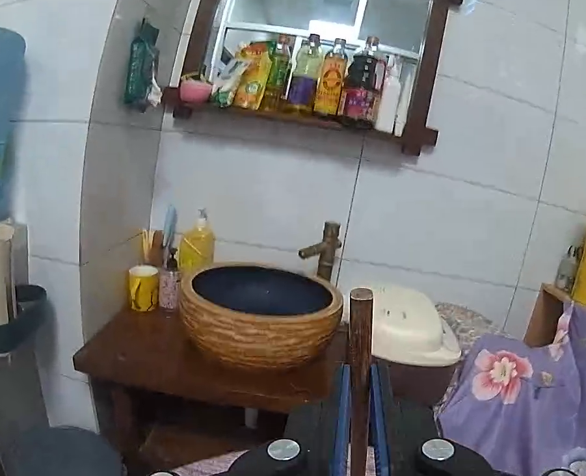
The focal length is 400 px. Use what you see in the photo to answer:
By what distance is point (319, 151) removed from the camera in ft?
3.667

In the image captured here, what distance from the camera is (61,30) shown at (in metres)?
0.685

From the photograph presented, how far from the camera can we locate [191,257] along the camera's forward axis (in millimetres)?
1108

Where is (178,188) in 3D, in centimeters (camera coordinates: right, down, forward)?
(-34.4, -14.8, 115.6)

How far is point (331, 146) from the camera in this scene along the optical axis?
3.652ft

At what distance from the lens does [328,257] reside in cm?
108.7

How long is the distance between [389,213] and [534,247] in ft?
1.692

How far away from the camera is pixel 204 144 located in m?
1.130

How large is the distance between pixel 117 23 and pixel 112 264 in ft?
1.900

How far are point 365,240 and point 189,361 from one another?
614 millimetres

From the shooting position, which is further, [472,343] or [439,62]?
[439,62]

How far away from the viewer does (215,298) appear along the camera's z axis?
0.991 m

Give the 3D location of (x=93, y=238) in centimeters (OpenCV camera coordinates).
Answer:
(-46.2, -0.6, 84.1)

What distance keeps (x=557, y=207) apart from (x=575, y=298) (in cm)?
32.1

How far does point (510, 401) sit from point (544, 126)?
870mm

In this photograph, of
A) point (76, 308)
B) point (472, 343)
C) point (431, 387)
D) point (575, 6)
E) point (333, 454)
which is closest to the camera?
point (333, 454)

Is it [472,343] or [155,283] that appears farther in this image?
[155,283]

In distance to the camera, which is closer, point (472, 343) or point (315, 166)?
point (472, 343)

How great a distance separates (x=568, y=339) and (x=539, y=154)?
591 mm

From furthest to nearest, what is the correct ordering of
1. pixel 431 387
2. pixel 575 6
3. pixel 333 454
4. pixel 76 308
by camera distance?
pixel 575 6 > pixel 76 308 > pixel 431 387 > pixel 333 454

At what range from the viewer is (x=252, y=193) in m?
1.150

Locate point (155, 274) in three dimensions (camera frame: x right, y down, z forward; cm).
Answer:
(-37.8, 9.2, 104.6)

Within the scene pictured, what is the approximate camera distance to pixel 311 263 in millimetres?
1171
